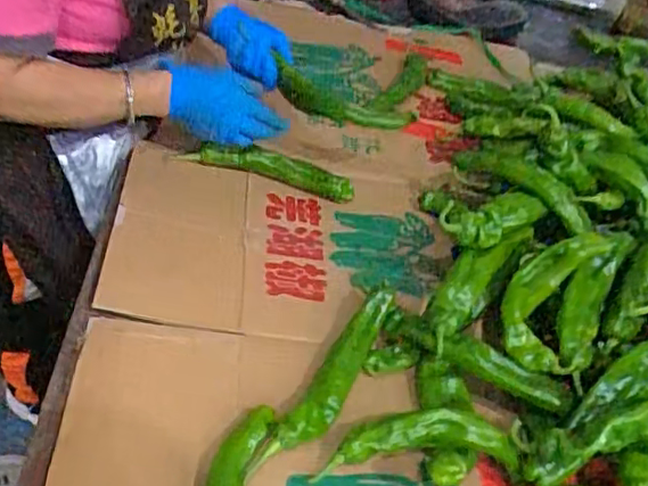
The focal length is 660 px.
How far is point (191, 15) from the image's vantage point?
3.134 feet

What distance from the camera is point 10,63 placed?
68.0 cm

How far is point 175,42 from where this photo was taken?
890 millimetres

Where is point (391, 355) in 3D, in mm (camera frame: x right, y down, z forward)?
(65, 112, 664)

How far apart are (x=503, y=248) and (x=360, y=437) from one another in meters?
0.272

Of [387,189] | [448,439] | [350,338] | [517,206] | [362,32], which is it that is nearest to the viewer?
[448,439]

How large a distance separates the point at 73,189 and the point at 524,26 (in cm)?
99.2

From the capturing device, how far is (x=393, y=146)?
1.001m

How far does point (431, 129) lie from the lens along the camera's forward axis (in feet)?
3.496

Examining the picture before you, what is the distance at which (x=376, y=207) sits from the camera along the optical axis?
88.1 cm

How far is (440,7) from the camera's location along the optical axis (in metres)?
1.324

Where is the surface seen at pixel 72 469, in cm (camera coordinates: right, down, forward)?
(-21.9, 19.8, 55.6)

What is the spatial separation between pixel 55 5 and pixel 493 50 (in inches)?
31.90

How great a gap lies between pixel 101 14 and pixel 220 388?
46.6 centimetres

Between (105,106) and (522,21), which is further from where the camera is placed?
(522,21)

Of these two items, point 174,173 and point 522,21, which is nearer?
point 174,173

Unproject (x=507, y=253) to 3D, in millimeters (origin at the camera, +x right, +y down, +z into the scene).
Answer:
(192, 11, 720)

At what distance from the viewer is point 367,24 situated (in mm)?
1418

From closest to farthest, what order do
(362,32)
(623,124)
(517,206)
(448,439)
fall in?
(448,439), (517,206), (623,124), (362,32)

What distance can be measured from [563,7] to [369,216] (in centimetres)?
94.1

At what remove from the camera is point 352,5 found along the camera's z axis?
5.008ft

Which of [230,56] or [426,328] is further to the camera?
[230,56]

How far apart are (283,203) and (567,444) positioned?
450 mm
